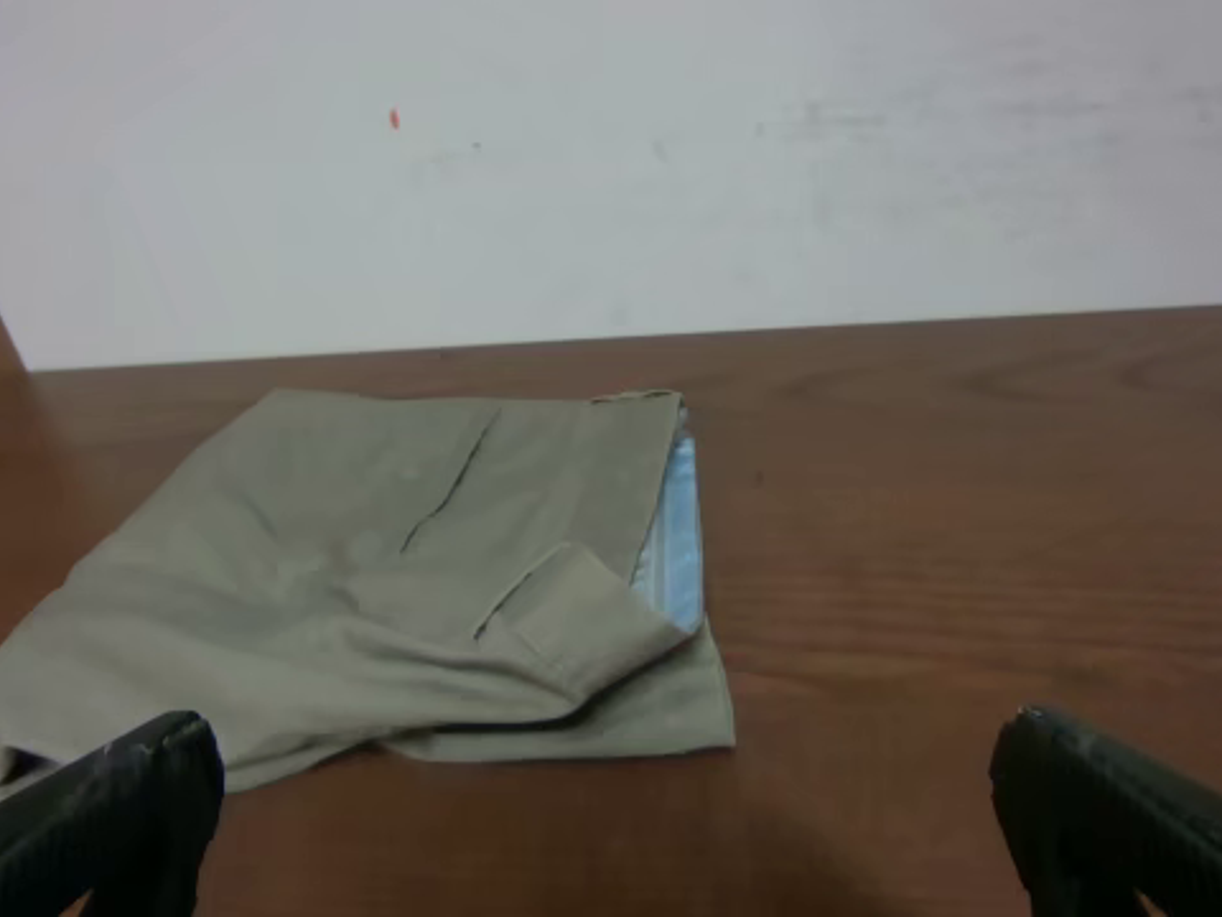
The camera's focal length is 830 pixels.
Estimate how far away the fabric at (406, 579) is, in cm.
34.2
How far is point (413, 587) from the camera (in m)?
0.346
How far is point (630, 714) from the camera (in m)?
0.289
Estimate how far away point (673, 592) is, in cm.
32.6
